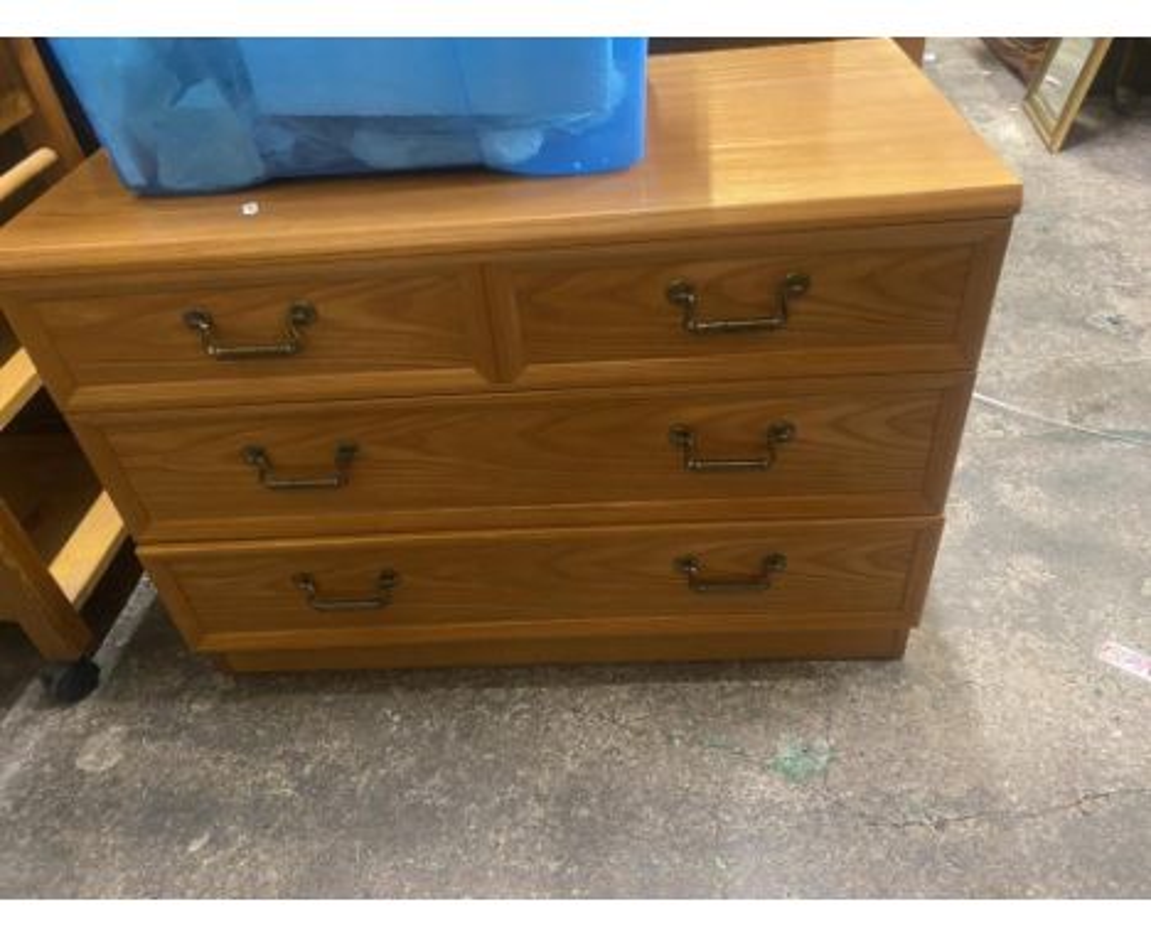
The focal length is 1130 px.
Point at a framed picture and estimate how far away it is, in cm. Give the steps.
Pixel: (1063, 87)
Opposite edges: (1041, 138), (1085, 40)
Apparent size = √((1085 − 1041)² + (138 − 40)²) = 107 px
Real size ≈ 23.3 cm
Depth = focal length × real size / apparent size = 1130 × 23.3 / 107 = 246.1 cm
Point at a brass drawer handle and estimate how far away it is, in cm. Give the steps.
Pixel: (736, 325)
Opposite edges: (672, 303), (810, 286)
Apparent size = √((810 − 672)² + (303 − 286)²) = 139 px
Real size ≈ 11.2 cm
Depth = focal length × real size / apparent size = 1130 × 11.2 / 139 = 91.1 cm
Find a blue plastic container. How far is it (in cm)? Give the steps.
Pixel: (357, 104)
Opposite edges: (82, 104), (643, 104)
Apparent size = 643 − 82 = 561 px
Real size ≈ 45.1 cm
Depth = focal length × real size / apparent size = 1130 × 45.1 / 561 = 90.8 cm
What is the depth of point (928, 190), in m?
0.858
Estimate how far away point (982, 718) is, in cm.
117.6
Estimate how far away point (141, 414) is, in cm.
101.0
